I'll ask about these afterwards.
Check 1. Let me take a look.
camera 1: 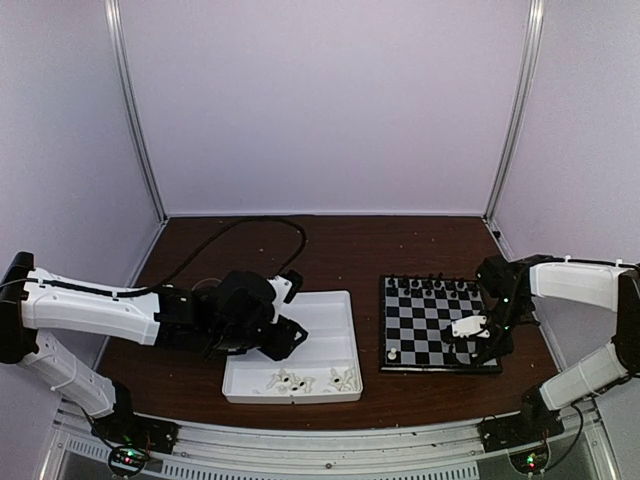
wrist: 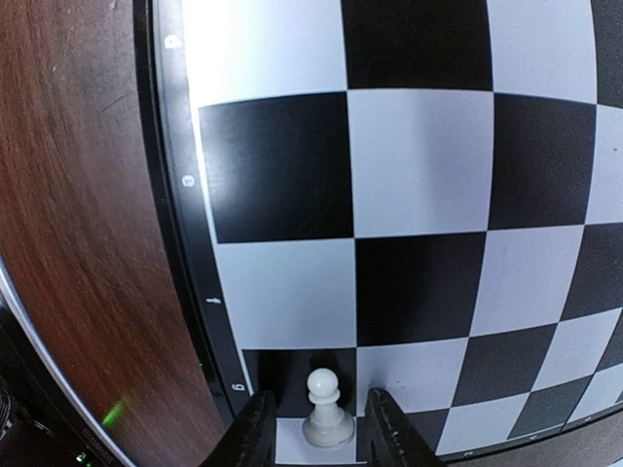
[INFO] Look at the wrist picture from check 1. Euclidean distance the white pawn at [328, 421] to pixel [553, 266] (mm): 76
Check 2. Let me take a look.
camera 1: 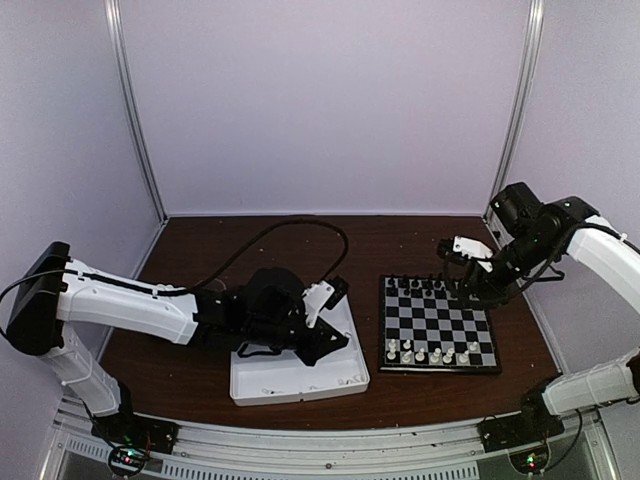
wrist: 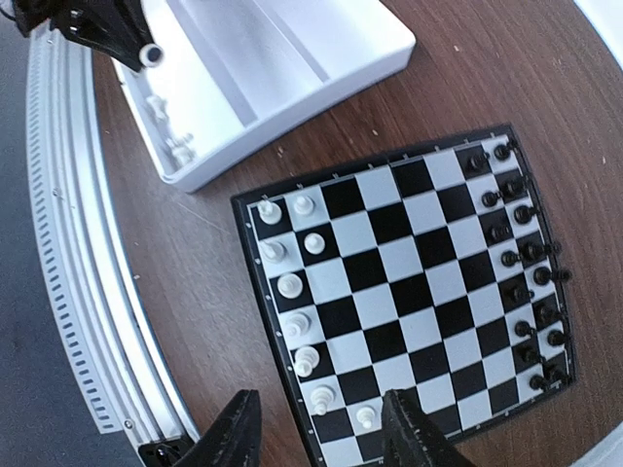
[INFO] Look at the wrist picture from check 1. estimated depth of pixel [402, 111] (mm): 62
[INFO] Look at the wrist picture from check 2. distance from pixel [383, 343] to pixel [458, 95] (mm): 255
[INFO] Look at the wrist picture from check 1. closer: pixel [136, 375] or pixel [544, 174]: pixel [544, 174]
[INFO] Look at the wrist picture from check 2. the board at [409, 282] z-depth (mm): 266
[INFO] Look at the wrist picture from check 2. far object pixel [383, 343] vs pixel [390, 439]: pixel [383, 343]
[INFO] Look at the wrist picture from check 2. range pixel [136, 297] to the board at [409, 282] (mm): 257
